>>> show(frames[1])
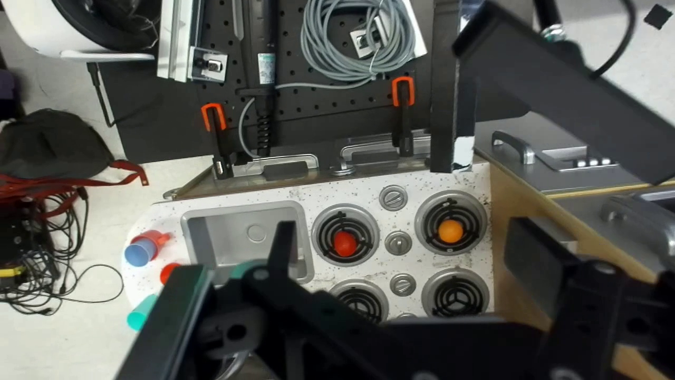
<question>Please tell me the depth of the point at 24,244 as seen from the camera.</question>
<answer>138.0 cm.</answer>
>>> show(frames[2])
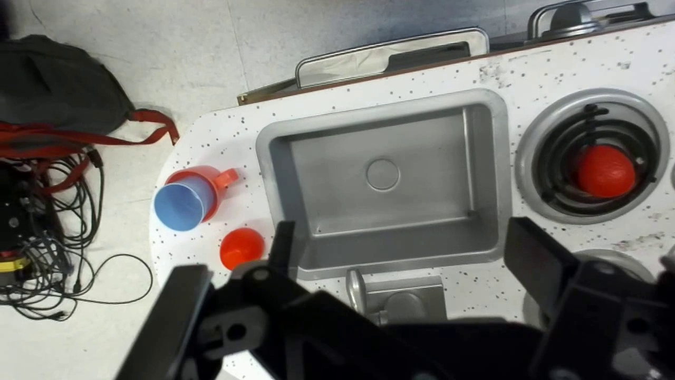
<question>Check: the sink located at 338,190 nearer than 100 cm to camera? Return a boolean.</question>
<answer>True</answer>
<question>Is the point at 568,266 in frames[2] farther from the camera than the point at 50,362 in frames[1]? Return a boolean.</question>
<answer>False</answer>
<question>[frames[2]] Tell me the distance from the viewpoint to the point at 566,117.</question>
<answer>35.4 cm.</answer>
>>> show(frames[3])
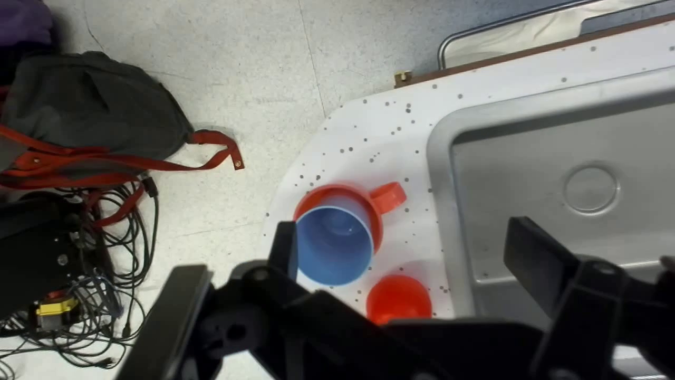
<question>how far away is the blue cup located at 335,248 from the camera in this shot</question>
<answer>23.1 cm.</answer>
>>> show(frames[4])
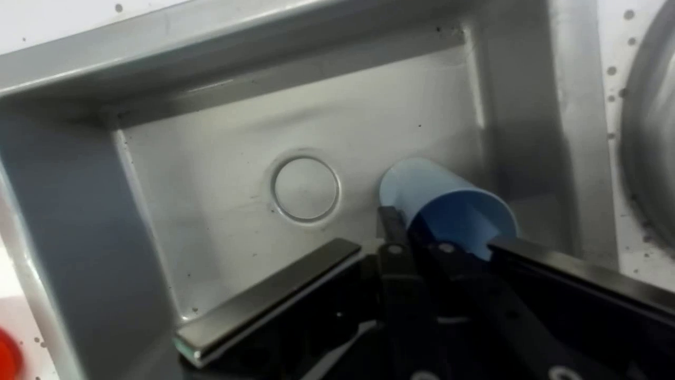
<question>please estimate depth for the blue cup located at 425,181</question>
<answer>17.3 cm.</answer>
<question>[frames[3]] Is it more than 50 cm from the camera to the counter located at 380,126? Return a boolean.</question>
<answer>False</answer>
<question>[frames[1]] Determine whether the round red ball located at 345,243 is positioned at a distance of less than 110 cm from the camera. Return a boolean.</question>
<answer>True</answer>
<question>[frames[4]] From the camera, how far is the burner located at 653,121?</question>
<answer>11.9 cm.</answer>
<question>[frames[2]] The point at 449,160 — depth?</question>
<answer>45.8 cm.</answer>
